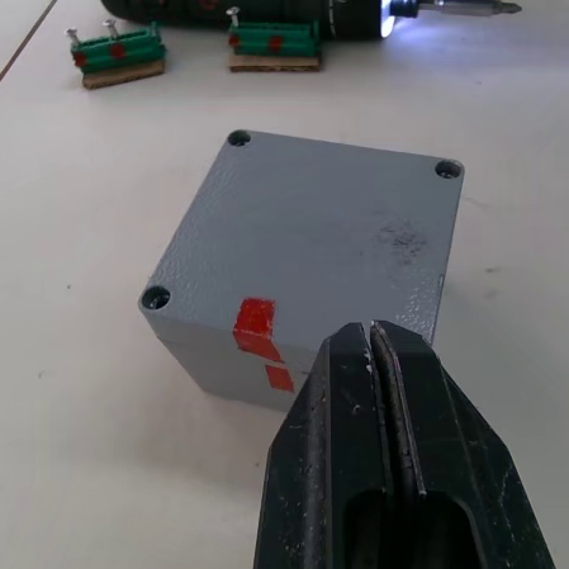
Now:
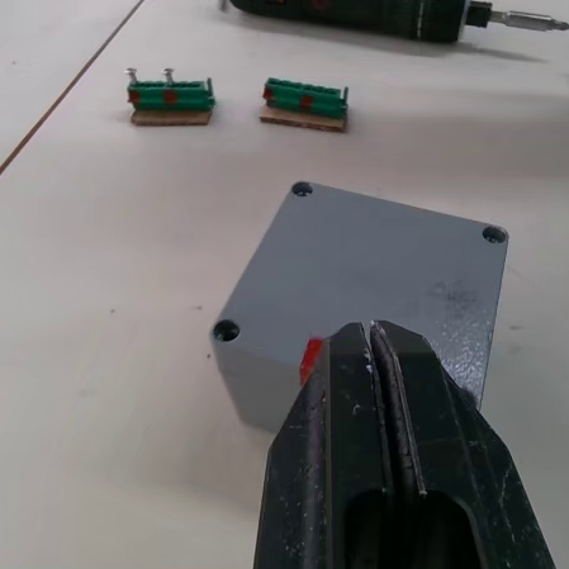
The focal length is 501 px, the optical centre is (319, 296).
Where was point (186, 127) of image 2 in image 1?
[139, 85]
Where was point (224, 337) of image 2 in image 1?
[156, 305]
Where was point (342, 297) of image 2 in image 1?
[280, 251]
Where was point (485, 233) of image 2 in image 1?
[439, 169]
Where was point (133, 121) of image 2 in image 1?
[85, 85]
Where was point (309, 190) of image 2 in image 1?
[247, 139]
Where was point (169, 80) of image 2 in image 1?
[113, 33]
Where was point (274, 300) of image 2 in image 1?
[207, 261]
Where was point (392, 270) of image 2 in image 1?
[335, 218]
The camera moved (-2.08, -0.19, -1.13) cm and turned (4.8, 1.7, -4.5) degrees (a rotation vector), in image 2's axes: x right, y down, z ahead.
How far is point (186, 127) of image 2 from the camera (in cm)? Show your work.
In image 1: (139, 85)
Lens distortion: small
Without the rotation = (139, 85) rotated by (-4.8, -1.7, 4.5) degrees = (143, 117)
Shift in x = 143 - 186 = -43 px
Pixels from centre = 143 - 319 = -176 px
Depth = (focal length * move right - pixels from centre * move ahead) / shift = (501 * (-2.08) - (-176) * (-1.13)) / (-43) = (-1042.08 - 198.88) / (-43) = -1240.96 / (-43) = 28.9 cm
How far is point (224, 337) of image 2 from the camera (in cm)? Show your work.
In image 1: (156, 305)
Lens distortion: small
Without the rotation = (156, 305) rotated by (-4.8, -1.7, 4.5) degrees = (137, 334)
Shift in x = 137 - 224 = -87 px
Pixels from centre = 137 - 319 = -182 px
Depth = (focal length * move right - pixels from centre * move ahead) / shift = (501 * (-2.08) - (-182) * (-1.13)) / (-87) = (-1042.08 - 205.66) / (-87) = -1247.74 / (-87) = 14.3 cm
